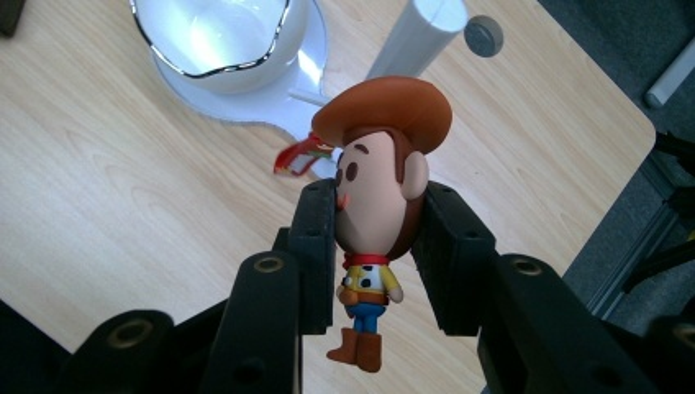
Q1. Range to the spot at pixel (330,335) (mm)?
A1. 353 millimetres

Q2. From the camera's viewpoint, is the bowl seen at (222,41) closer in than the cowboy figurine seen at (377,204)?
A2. no

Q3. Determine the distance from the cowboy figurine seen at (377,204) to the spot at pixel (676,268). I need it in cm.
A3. 165.6 centimetres

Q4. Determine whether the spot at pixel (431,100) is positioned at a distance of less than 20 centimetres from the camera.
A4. yes

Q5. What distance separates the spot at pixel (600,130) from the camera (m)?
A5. 0.429 metres

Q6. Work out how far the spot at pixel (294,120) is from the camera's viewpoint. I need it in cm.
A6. 34.4 centimetres

